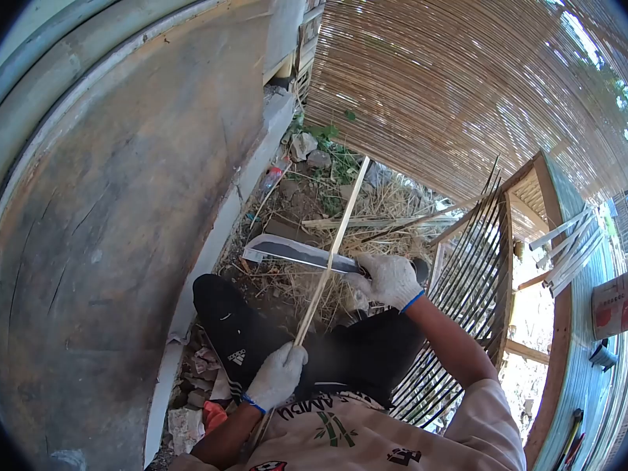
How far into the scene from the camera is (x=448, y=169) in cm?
113.2

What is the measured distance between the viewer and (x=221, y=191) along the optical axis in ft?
2.495

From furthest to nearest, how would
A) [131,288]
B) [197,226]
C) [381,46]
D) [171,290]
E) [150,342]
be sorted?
[381,46] > [197,226] > [171,290] > [150,342] > [131,288]

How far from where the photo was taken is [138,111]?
0.273 m

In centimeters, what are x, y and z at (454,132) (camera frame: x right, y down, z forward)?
(64.8, -47.6, 90.9)

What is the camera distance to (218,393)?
0.706 m

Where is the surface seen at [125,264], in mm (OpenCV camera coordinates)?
(-368, 57, 361)

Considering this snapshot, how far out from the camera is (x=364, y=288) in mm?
452

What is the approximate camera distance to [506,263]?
22.84 inches

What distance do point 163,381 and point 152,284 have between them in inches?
15.49

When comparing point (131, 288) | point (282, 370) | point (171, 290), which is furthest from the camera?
point (171, 290)

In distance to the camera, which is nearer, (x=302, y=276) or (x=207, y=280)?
(x=207, y=280)

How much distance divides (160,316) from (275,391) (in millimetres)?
423

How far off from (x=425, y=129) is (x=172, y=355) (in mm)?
1411

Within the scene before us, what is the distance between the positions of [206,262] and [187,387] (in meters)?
0.536

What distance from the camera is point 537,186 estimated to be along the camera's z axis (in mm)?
630

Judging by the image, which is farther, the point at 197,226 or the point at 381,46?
the point at 381,46

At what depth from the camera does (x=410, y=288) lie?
0.428 metres

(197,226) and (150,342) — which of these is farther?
(197,226)

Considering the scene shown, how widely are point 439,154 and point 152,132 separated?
3.968ft

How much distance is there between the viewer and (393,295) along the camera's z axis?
43.3 centimetres

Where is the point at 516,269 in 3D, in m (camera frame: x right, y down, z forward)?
(1.364, 0.237, 1.195)

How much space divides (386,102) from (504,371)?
1.713 m
